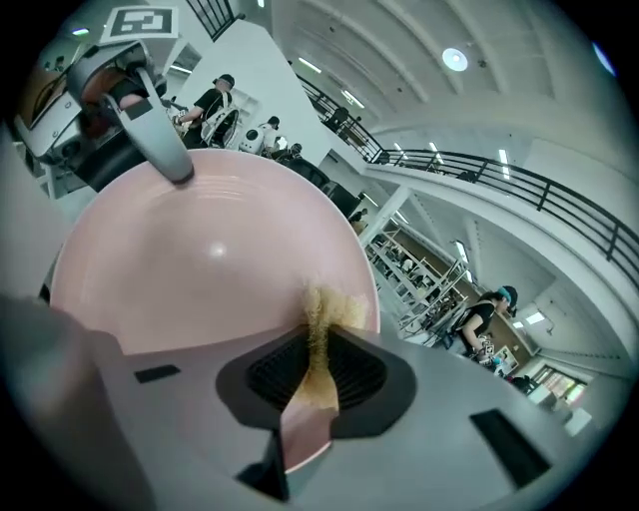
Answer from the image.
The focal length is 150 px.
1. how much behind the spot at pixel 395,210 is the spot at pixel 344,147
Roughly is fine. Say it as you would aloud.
One hundred three centimetres
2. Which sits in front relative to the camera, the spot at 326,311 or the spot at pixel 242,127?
The spot at 326,311
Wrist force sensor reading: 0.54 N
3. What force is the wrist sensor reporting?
0.54 N
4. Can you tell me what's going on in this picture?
A gripper holds a tan, bristly object against a large pink dish that another robotic gripper is holding at its rim, inside a big white hall with people working in the background.
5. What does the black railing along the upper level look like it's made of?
Metal
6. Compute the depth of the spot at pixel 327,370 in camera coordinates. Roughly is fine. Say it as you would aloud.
Ten centimetres
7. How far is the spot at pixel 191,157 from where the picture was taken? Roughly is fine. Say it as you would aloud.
Nine centimetres
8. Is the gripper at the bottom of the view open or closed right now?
Closed around an object
